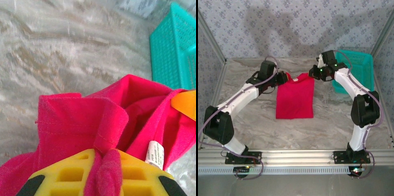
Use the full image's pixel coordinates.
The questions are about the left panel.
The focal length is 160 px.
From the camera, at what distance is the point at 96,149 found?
8.7cm

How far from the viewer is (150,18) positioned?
0.565m

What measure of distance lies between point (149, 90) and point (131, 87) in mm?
22

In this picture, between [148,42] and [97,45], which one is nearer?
[97,45]

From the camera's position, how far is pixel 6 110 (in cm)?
24.8

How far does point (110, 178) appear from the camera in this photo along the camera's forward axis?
0.200 feet

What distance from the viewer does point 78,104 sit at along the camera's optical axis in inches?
4.28

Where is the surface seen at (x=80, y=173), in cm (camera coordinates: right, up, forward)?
(-0.7, -3.3, 7.0)

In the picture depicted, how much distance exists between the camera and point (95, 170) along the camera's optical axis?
0.220ft

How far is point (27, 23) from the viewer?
30.1 centimetres

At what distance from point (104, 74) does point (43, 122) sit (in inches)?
10.55

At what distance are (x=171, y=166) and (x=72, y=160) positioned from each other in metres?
0.442

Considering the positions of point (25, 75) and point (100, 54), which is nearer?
point (25, 75)

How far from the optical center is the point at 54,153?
0.116 m

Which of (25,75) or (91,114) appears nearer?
(91,114)

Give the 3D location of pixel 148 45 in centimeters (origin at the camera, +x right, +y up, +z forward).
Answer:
(15.8, 16.7, 50.7)

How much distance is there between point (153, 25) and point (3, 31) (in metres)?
0.475
